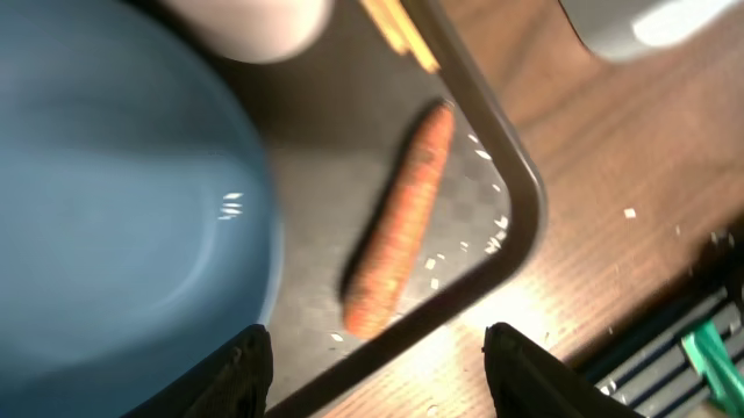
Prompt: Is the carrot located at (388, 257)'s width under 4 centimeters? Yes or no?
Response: yes

